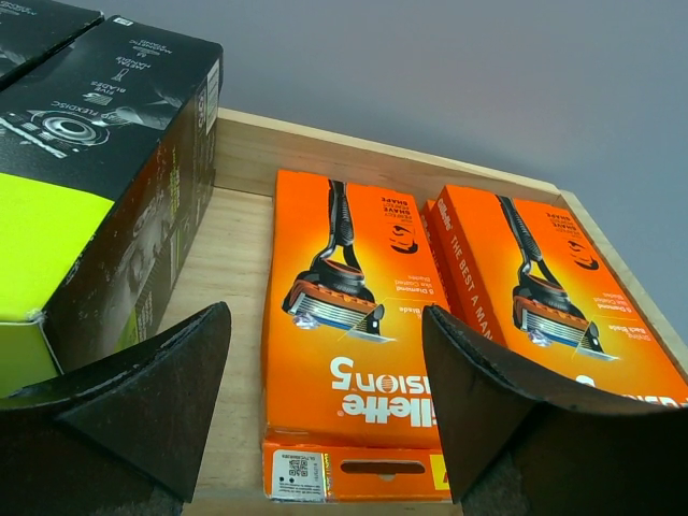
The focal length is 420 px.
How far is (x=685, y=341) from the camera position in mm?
478

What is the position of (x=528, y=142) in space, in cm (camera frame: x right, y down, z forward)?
(14.1, -9.1, 31.9)

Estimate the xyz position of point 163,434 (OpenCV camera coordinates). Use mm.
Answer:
(-40, 39, 95)

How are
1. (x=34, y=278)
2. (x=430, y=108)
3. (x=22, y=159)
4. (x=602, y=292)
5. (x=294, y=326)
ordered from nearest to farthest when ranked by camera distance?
(x=34, y=278) → (x=22, y=159) → (x=294, y=326) → (x=602, y=292) → (x=430, y=108)

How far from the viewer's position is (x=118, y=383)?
7.9cm

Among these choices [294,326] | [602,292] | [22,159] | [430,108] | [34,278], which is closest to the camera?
[34,278]

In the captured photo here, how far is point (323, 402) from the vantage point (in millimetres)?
173

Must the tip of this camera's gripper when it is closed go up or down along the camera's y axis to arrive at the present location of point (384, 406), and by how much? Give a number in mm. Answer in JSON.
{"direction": "down", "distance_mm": 44}

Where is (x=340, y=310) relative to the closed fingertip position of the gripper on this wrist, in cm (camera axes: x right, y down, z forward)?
(0.4, 0.6, 6.0)

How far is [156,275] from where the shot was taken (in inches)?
7.11

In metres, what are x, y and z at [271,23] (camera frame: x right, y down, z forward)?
(-0.045, -0.152, 0.267)

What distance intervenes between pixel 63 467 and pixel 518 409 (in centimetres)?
7.1

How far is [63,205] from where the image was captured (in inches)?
4.53

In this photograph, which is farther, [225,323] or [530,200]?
[530,200]

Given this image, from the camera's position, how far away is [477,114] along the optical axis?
0.999 ft

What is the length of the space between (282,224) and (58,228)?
14.2 centimetres

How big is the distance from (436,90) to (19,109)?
0.795 ft

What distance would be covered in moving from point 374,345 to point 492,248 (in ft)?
0.33

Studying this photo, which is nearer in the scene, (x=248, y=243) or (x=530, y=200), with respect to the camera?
(x=248, y=243)

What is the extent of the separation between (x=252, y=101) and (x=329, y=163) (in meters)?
0.07

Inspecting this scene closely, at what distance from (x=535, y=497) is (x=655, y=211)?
15.06 inches

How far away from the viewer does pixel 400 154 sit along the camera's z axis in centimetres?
29.3

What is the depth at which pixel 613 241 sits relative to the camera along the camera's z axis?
38.1 cm

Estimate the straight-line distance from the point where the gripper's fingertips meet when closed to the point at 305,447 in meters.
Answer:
0.06

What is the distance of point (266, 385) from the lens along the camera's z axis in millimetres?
174

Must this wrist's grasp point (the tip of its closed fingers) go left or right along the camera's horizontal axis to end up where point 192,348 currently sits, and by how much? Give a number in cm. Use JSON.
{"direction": "left", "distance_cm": 3.5}
